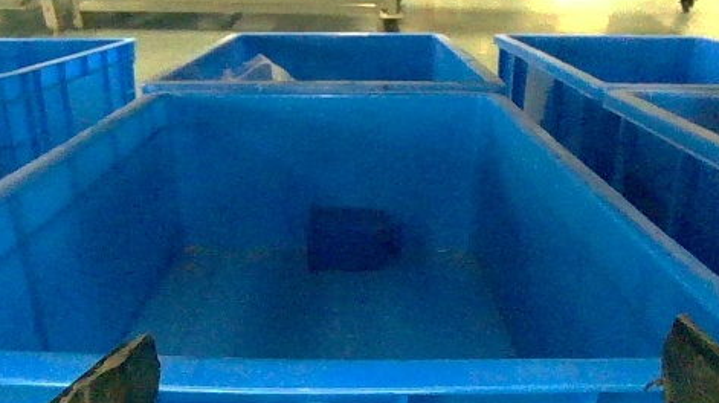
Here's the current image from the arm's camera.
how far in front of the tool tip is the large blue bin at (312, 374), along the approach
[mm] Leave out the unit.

52

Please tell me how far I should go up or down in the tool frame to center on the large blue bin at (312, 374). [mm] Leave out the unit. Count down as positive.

54

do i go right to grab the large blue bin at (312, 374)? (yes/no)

No.

